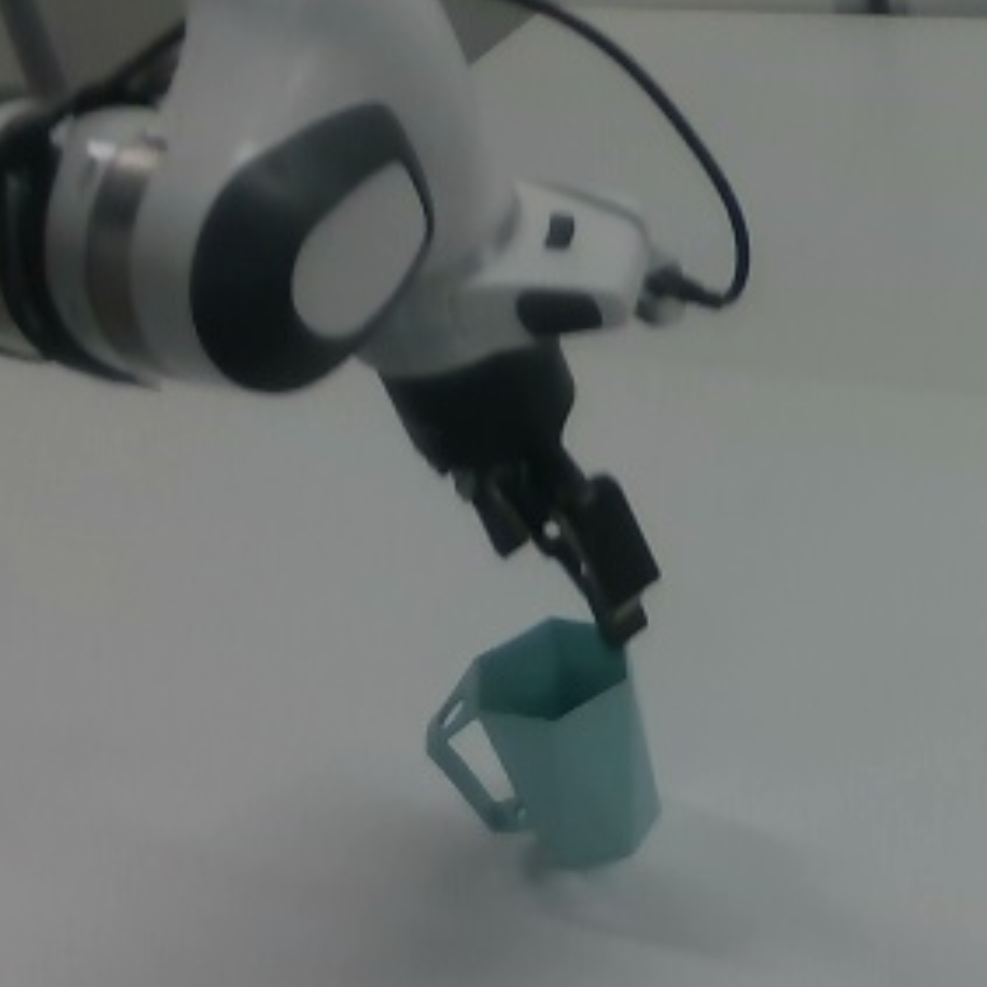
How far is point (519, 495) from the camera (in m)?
0.90
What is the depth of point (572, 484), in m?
0.88
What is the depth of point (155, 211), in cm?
69.8
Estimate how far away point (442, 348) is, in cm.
82.4
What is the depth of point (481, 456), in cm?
87.2
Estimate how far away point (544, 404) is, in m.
0.87
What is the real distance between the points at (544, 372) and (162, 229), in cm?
20.4
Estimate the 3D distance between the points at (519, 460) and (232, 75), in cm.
22.2
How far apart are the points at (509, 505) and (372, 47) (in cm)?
22.9
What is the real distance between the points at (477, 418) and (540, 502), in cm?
5.3
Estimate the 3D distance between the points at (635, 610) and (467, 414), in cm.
12.8
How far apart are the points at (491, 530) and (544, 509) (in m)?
0.10
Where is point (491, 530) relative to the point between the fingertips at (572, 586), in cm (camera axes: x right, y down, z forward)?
-3.9, -2.6, 1.2
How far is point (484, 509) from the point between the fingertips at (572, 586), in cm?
5.4
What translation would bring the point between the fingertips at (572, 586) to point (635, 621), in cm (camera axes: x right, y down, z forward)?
3.3, 1.4, -4.3
